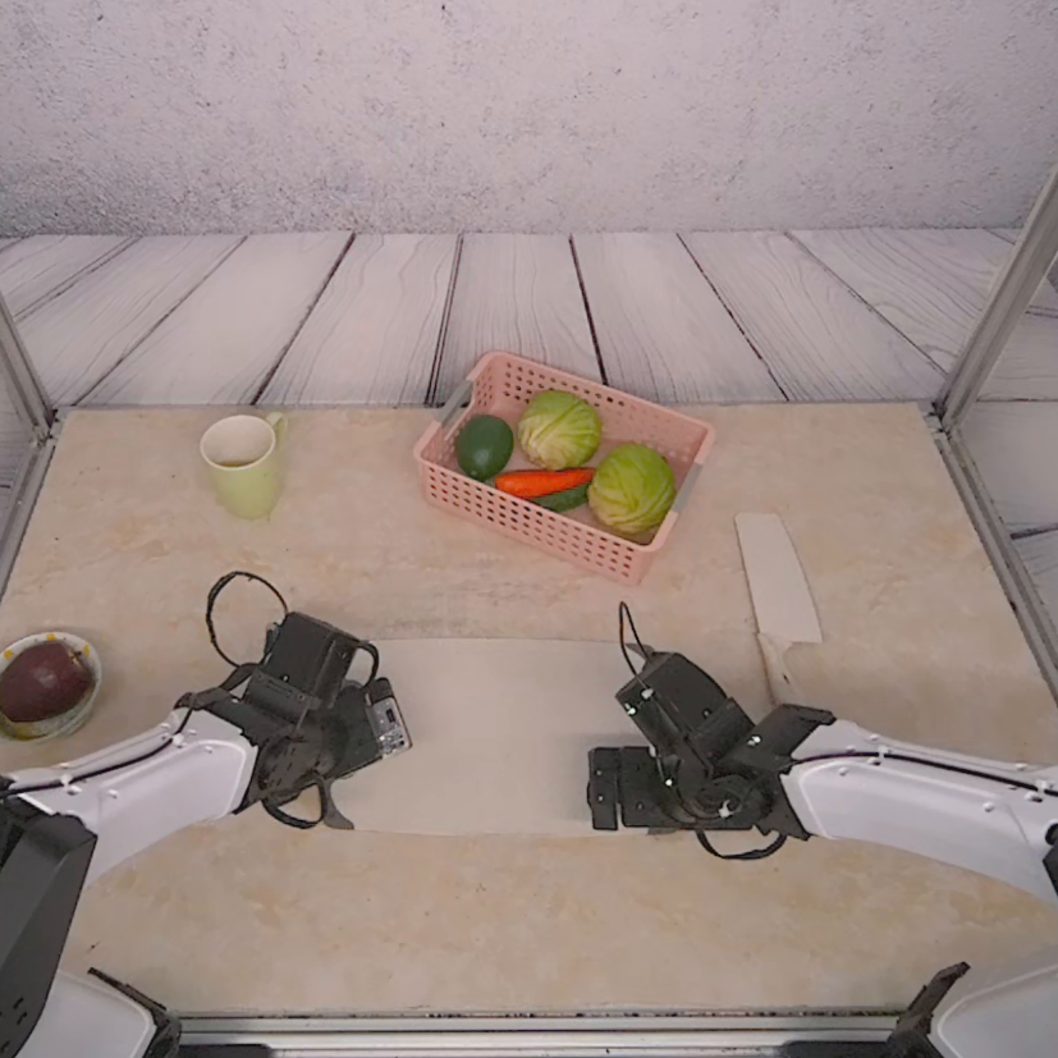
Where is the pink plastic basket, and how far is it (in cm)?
(495, 385), 121.6 cm
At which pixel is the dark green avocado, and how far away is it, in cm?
(482, 448), 114.9 cm
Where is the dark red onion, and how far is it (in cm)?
(12, 683), 91.8 cm
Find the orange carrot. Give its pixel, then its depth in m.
(522, 485), 1.116 m
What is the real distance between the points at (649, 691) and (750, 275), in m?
0.597
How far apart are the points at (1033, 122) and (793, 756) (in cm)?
75.1
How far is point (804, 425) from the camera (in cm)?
122.5
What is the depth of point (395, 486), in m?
1.157
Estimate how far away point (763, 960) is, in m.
0.817
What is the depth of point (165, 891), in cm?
85.3
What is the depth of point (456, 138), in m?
0.995
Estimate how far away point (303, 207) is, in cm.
105.7
